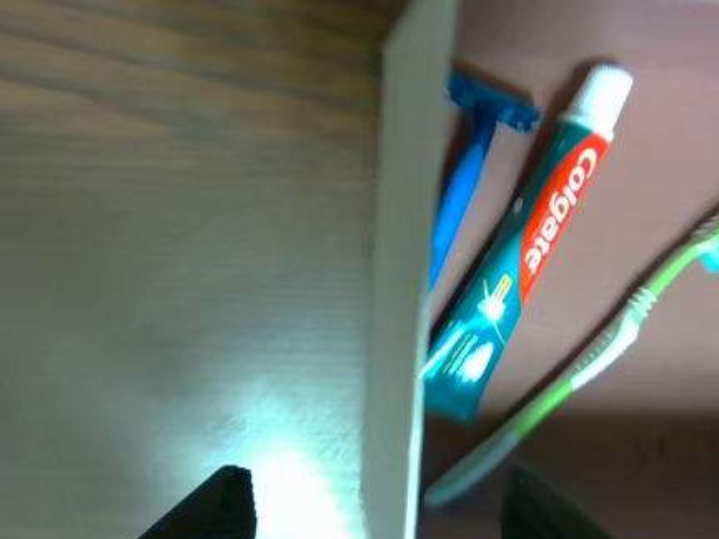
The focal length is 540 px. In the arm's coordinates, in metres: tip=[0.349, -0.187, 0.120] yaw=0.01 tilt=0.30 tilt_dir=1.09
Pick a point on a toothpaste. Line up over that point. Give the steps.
Toothpaste: pixel (526, 268)
Where the gripper would land: (317, 321)
Offset right in the image ≈ 0.079 m
Offset up in the image ≈ 0.024 m
Image right, in the arm's axes = (cos(yaw), sin(yaw)) = (cos(0.01), sin(0.01)) = (1.000, 0.010)
Image up, in the arm's axes = (-sin(yaw), cos(yaw)) = (-0.010, 1.000)
Move = offset right * image right + offset up * image up = 0.079 * (1.000, 0.010) + 0.024 * (-0.010, 1.000) = (0.079, 0.025) m
Goal = tip + move = (0.349, -0.187) + (0.079, 0.025) = (0.428, -0.162) m
Length of the move = sqrt(0.079^2 + 0.025^2) = 0.083 m
Lined up to begin with (within 0.02 m)? 0.083 >= 0.02, so no
